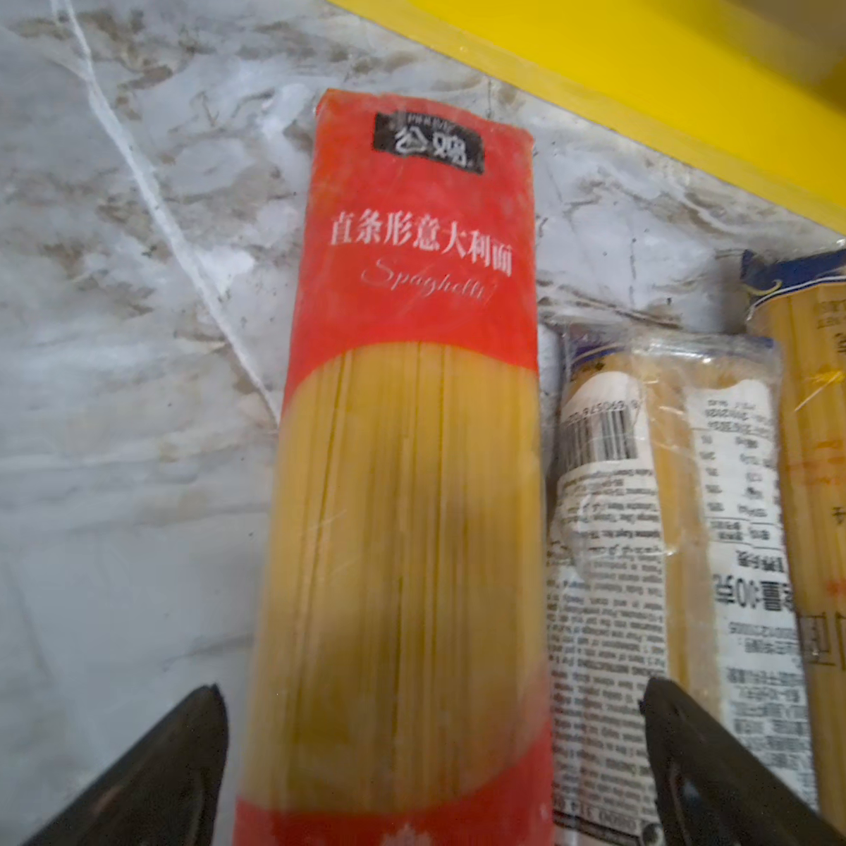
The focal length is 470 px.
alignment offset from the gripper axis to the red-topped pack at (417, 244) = left: 5 mm; up: 73 mm
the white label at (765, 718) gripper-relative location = right: 90 mm; down: 32 mm; forward: 21 mm
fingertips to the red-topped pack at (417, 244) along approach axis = 100 mm
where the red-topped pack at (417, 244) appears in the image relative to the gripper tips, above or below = above
